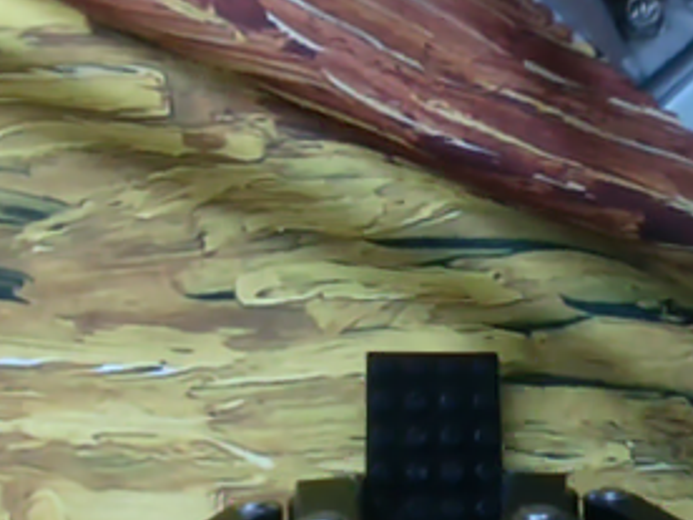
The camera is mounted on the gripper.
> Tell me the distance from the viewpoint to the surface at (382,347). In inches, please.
Approximately 10.9 inches
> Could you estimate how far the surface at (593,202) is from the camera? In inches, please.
Approximately 10.9 inches
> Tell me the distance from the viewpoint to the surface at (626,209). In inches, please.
Approximately 10.9 inches
